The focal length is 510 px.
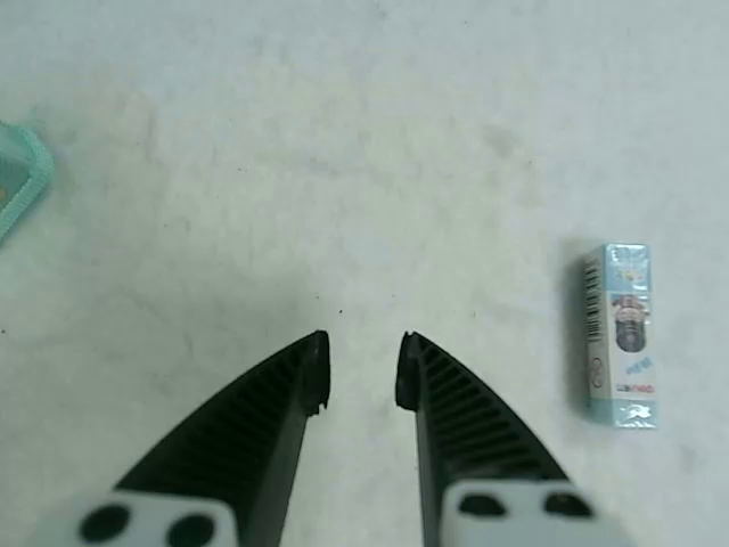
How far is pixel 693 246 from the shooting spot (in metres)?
0.187

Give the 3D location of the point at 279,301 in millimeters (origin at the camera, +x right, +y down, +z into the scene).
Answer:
(-34, 10, 181)

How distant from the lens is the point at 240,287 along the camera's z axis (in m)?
0.182

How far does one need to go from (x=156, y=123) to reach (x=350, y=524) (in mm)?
159

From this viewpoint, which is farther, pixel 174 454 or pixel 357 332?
pixel 357 332

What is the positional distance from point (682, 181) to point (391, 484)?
152 mm

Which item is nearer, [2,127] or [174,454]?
[174,454]

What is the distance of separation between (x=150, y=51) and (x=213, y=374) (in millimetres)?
127

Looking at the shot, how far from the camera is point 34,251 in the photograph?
18.3cm

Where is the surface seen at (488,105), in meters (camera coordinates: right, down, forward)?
(0.043, -0.064, 0.197)

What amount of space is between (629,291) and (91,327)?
0.182m

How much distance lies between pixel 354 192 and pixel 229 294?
58 millimetres

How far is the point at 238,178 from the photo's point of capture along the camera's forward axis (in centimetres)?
19.0

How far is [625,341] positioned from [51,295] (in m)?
0.195

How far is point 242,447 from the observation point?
0.299 feet

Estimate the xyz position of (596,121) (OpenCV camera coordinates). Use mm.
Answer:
(84, -58, 196)

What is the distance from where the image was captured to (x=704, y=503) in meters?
0.171

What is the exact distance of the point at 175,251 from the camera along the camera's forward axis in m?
0.184

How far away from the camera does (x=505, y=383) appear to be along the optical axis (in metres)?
0.178

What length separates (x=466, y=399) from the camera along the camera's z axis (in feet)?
0.358

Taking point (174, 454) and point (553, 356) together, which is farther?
point (553, 356)
